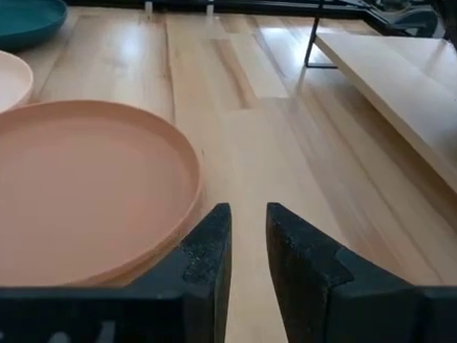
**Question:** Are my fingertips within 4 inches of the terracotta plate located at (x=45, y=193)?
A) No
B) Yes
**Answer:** A

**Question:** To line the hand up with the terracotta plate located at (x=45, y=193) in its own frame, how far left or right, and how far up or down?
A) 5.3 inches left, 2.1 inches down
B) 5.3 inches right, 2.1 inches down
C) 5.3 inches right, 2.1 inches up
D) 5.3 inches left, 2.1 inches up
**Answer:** A

